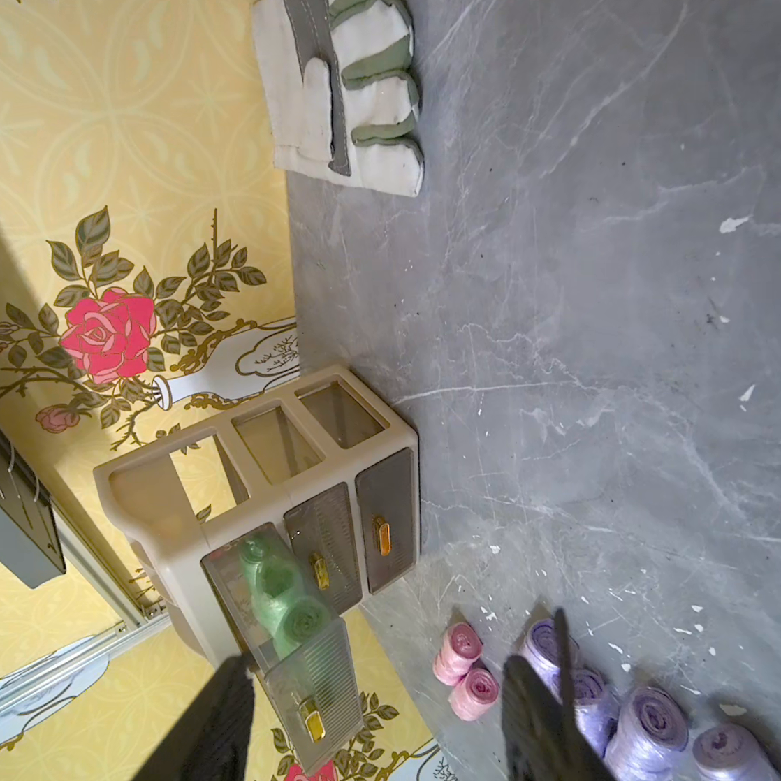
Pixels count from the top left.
Question: Picture this frame reflected across its horizontal center line. On which side of the green roll located at x=305, y=618, left or right, does the lilac roll located at x=650, y=740 land?
Answer: right

Question: If the image were mirrored left to right before planning, on which side, left or right, would the lilac roll located at x=650, y=740 appear?
Answer: left

